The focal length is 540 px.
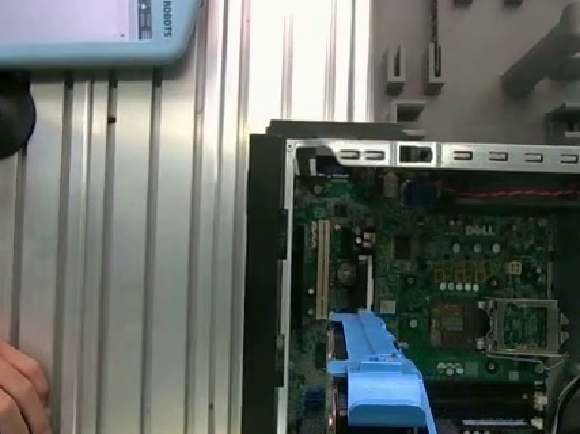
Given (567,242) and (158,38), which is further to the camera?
(158,38)

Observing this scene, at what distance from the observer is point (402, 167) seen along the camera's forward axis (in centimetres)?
32.3

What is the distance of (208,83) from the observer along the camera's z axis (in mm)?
511

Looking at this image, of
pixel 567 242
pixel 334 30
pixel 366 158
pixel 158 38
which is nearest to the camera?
pixel 366 158

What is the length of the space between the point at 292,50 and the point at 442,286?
25.6cm

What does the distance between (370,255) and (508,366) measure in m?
0.16

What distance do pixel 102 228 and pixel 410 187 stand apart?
0.918ft

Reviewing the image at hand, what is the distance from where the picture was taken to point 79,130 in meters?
0.51

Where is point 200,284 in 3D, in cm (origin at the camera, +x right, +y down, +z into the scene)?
(-8.0, 6.1, 49.8)

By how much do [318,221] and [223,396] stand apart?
0.18 meters

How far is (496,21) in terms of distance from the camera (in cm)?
49.1

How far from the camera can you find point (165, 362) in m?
0.49

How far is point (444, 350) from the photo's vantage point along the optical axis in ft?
1.51

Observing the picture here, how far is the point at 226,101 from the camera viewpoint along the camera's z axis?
50.9 centimetres

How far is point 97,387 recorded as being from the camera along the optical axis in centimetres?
49.7

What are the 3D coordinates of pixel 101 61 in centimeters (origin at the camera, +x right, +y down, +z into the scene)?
(-16.3, -13.5, 48.8)

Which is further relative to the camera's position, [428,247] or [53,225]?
[53,225]

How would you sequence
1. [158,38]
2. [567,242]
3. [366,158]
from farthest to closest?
[158,38], [567,242], [366,158]

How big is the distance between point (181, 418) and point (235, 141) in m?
0.26

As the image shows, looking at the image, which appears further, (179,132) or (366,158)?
(179,132)

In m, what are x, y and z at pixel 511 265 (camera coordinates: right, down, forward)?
(0.193, 0.042, 0.452)

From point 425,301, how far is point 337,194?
0.402ft

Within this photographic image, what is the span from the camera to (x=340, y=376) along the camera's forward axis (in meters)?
0.14
